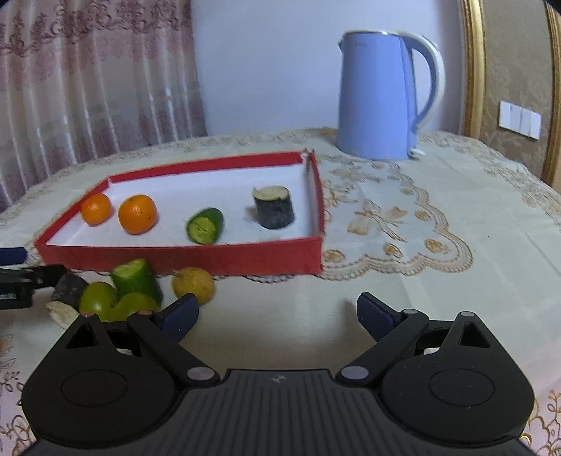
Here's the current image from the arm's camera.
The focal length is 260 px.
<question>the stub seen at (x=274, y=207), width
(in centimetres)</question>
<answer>3.3 centimetres.</answer>
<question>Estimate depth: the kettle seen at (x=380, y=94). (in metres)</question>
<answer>0.358 metres.</answer>
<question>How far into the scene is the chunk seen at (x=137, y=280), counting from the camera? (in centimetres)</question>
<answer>16.1 centimetres.</answer>
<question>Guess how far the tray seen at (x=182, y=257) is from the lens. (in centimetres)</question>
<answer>18.5 centimetres.</answer>
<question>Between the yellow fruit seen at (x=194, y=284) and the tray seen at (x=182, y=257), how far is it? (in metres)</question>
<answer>0.030 metres.</answer>
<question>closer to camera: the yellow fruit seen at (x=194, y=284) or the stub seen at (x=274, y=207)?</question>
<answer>The yellow fruit.</answer>
